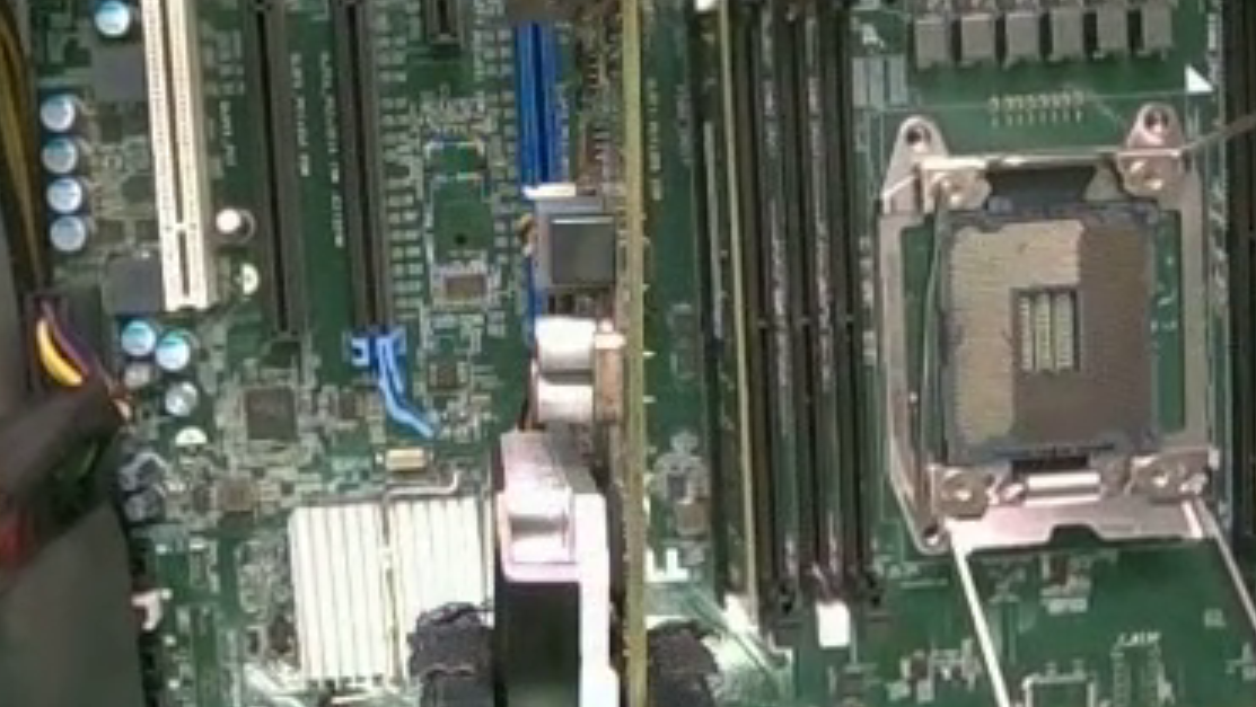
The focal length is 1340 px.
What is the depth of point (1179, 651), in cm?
31.8
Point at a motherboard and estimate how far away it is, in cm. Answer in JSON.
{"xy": [286, 421], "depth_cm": 31.2}
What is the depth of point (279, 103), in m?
0.306
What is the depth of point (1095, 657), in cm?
31.8
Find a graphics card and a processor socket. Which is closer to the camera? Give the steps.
Graphics card: at (553, 556), depth ≈ 13.4 cm
Processor socket: at (1044, 323), depth ≈ 31.0 cm
Compare the depths: 13.4 < 31.0
Closer to the camera: graphics card
